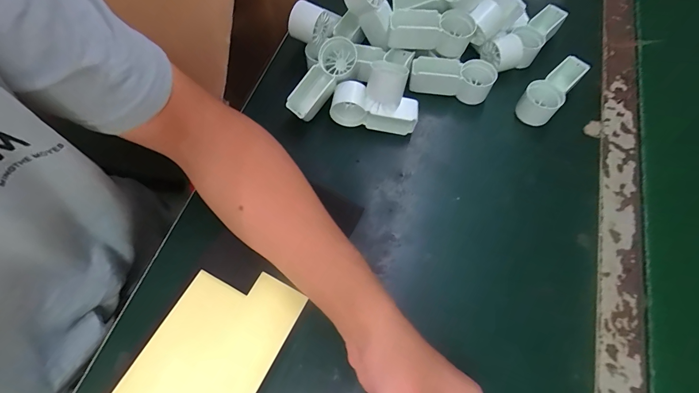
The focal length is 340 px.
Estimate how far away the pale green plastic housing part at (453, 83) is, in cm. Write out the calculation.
Edge pixels: (411, 68), (493, 85)
True span ≈ 10.0 cm
Span in the image = sqrt((493 - 411)^2 + (85 - 68)^2) = 84 px
Distance from the camera = focal length * true span / span in the image = 340 * 10.0 / 84 = 40.5 cm
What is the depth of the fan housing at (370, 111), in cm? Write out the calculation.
Edge pixels: (332, 99), (417, 121)
True span ≈ 9.8 cm
Span in the image = sqrt((417 - 332)^2 + (121 - 99)^2) = 88 px
Distance from the camera = focal length * true span / span in the image = 340 * 9.8 / 88 = 37.9 cm
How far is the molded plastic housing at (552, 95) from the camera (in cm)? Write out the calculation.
Edge pixels: (578, 58), (521, 122)
True span ≈ 10.0 cm
Span in the image = sqrt((578 - 521)^2 + (122 - 58)^2) = 86 px
Distance from the camera = focal length * true span / span in the image = 340 * 10.0 / 86 = 39.5 cm
